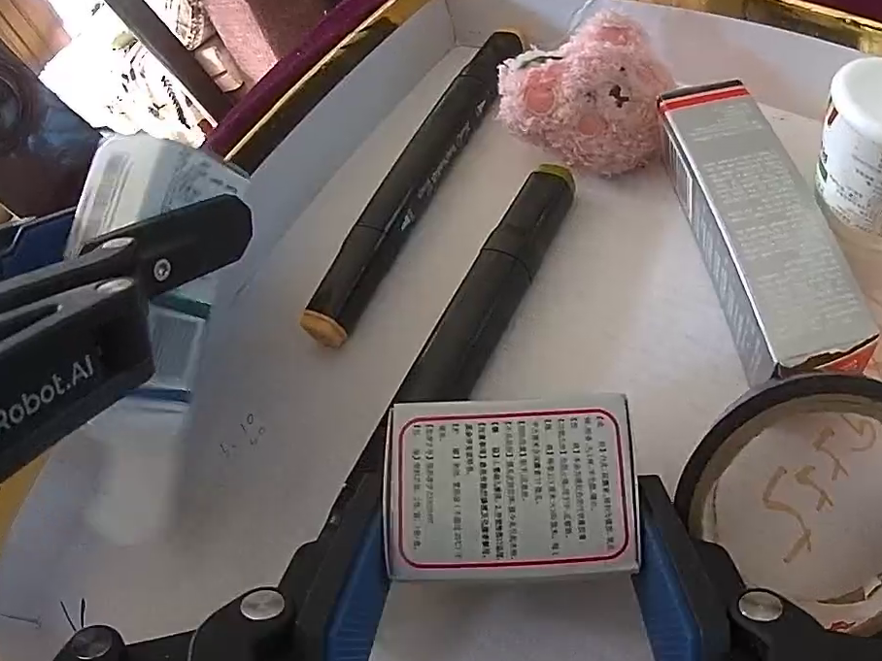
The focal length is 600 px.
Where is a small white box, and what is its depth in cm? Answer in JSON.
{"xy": [509, 486], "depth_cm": 10.3}
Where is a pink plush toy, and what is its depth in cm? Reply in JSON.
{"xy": [588, 92], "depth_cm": 15.8}
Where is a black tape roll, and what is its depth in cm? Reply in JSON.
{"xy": [825, 492], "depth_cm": 12.0}
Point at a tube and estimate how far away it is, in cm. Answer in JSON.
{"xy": [149, 189], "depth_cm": 12.3}
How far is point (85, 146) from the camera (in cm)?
44.0
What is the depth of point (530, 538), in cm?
9.9
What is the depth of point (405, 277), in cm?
17.7
